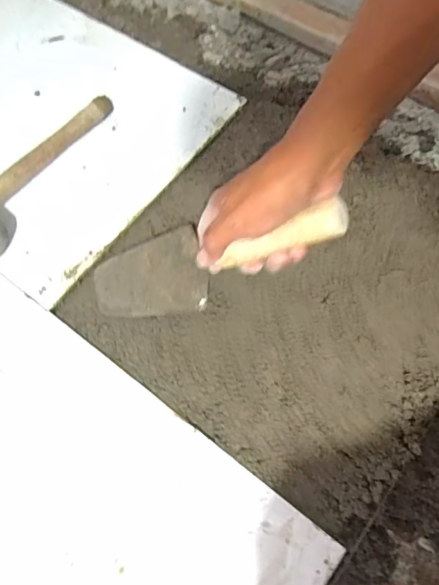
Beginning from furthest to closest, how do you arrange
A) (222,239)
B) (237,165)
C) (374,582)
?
(237,165)
(374,582)
(222,239)

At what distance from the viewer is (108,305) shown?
0.52 metres

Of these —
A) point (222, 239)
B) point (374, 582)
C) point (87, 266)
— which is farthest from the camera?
point (87, 266)

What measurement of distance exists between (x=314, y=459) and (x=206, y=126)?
17.71 inches

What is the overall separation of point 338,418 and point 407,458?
0.07 m

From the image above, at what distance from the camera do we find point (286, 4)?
0.79 m

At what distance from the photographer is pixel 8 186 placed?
56.6cm

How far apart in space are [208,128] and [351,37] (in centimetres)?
34.7

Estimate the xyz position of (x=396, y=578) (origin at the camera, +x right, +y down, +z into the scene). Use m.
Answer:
(0.178, 0.289, 0.465)

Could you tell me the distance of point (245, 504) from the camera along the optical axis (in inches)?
17.47

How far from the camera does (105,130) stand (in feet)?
2.10

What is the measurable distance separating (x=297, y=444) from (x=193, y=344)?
153 mm

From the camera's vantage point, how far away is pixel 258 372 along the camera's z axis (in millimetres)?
500

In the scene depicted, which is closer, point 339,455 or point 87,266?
point 339,455

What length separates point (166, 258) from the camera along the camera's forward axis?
1.650ft

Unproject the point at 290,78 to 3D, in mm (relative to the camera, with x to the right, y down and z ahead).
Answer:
(111, -341, 756)

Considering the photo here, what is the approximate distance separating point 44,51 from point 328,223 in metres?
0.58

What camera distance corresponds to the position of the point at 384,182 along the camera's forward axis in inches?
23.31

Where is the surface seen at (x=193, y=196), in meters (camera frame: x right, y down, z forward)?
(-0.035, -0.123, 0.599)

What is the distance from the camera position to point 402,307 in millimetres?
529

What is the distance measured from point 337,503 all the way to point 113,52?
0.67 metres

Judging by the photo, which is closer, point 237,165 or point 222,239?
point 222,239

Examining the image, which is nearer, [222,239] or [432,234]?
[222,239]
